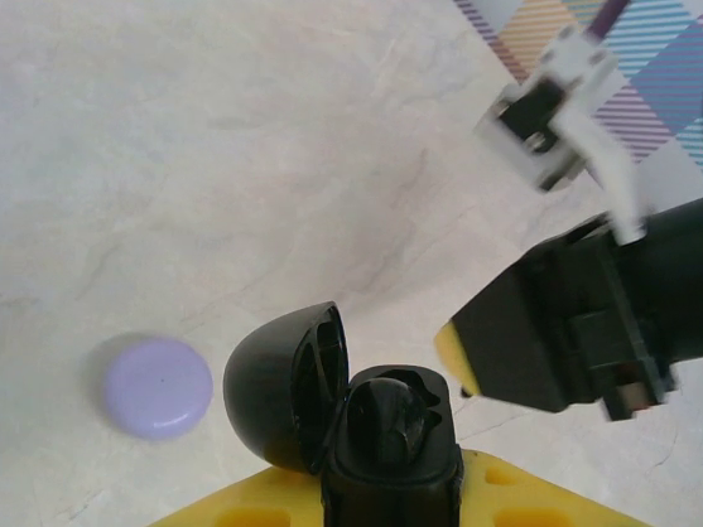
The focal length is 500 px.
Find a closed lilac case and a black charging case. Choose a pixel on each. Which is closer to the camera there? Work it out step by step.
Closed lilac case: pixel (157, 388), depth ≈ 23.3 cm
Black charging case: pixel (388, 426), depth ≈ 7.0 cm
Comparison: 7.0 < 23.3
Closer: black charging case
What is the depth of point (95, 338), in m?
0.247
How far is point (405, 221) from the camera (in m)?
0.400
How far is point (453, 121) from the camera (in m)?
0.505
